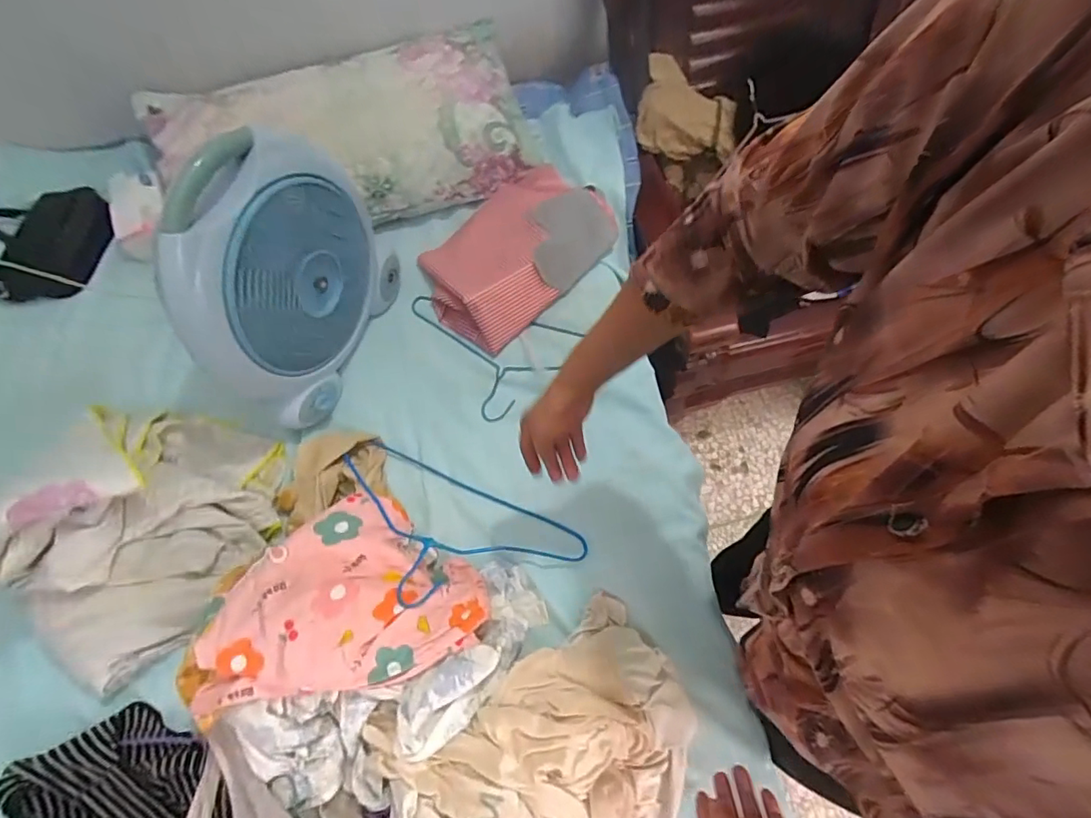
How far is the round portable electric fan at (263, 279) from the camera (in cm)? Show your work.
Edge pixels: (179, 172), (385, 312)
Physical size ≈ 34.4 cm
Size in the image = √((385 - 179)² + (312 - 172)²) = 249 px
Focal length ≈ 520 px
Depth = focal length × physical size / size in the image = 520 × 34.4 / 249 = 71.8 cm
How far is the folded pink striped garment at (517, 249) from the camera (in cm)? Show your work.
Edge pixels: (440, 322), (594, 188)
Physical size ≈ 36.2 cm
Size in the image = √((594 - 440)² + (322 - 188)²) = 204 px
Depth = focal length × physical size / size in the image = 520 × 36.2 / 204 = 92.3 cm
